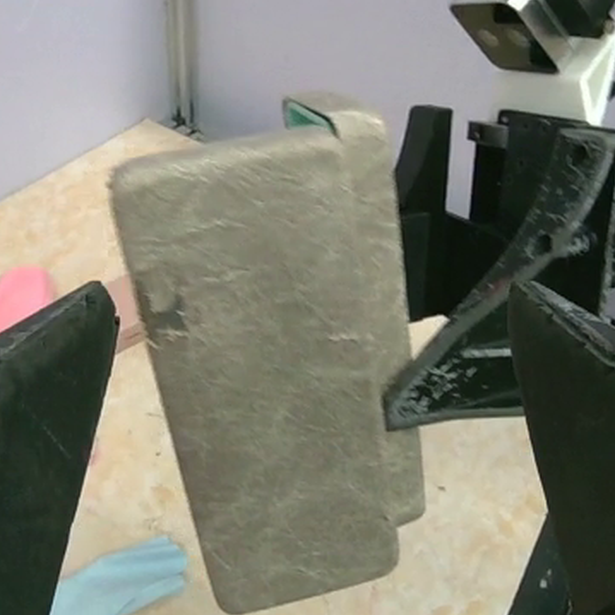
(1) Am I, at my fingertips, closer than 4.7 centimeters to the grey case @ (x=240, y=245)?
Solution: Yep.
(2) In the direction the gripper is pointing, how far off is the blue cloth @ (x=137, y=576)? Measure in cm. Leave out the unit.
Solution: 3.0
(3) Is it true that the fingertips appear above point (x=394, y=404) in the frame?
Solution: Yep.
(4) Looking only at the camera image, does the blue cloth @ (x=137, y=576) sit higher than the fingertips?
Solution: Nope.
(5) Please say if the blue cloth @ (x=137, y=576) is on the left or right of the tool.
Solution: left
